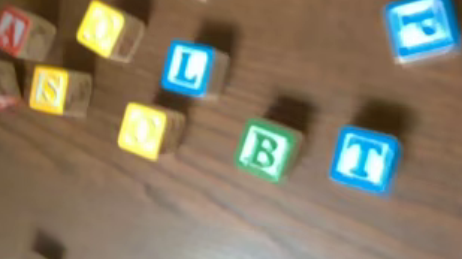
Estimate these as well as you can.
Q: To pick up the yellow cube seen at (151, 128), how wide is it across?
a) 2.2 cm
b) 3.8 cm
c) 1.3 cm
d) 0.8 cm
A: b) 3.8 cm
